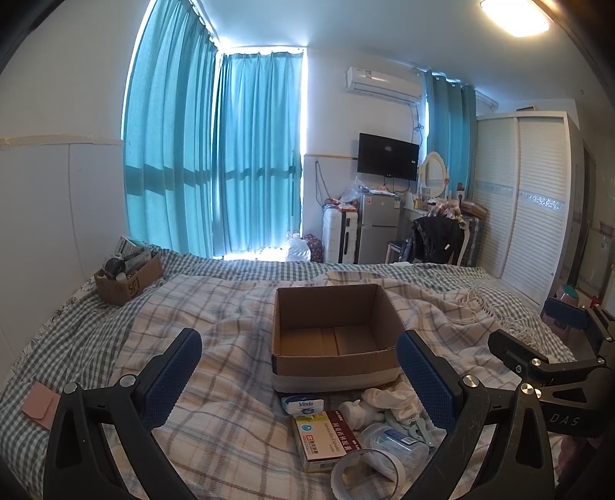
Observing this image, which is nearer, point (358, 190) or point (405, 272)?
point (405, 272)

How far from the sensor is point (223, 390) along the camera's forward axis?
0.302 m

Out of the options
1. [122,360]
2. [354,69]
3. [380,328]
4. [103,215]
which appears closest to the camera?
[122,360]

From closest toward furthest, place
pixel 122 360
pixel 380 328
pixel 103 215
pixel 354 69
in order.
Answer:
1. pixel 122 360
2. pixel 380 328
3. pixel 103 215
4. pixel 354 69

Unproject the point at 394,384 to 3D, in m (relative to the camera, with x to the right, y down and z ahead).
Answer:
(0.177, 0.224, 0.369)

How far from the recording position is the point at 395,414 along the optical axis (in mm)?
286

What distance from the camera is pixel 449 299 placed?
55.4 centimetres

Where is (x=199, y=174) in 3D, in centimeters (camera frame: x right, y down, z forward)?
(-85.5, -76.9, 182.0)

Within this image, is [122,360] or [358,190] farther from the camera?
[358,190]

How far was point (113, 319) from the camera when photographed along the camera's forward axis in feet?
1.411

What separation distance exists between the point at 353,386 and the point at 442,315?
0.990 feet

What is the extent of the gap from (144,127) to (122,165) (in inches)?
14.15

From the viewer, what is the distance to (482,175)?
2171 millimetres

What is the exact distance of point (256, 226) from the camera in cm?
261.3

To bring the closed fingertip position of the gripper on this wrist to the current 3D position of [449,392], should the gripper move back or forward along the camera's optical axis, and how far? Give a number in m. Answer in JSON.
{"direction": "back", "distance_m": 0.071}

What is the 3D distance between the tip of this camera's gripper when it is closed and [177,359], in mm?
70

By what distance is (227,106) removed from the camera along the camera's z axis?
2.069 metres

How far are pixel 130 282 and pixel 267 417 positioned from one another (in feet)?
1.763

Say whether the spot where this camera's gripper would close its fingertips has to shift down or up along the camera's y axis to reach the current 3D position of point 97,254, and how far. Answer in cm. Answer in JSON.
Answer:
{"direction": "up", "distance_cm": 6.5}

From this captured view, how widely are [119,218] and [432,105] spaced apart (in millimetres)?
3146

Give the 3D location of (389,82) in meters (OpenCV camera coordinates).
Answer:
(0.977, -1.940, 1.861)

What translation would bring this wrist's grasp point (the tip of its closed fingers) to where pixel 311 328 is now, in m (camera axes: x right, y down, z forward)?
(0.029, 0.113, 0.388)

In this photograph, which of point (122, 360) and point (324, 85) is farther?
point (324, 85)

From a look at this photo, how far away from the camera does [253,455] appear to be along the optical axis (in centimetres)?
19.7

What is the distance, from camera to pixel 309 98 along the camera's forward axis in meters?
2.059

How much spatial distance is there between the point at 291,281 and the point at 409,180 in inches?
92.30

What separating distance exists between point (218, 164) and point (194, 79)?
3.333 feet
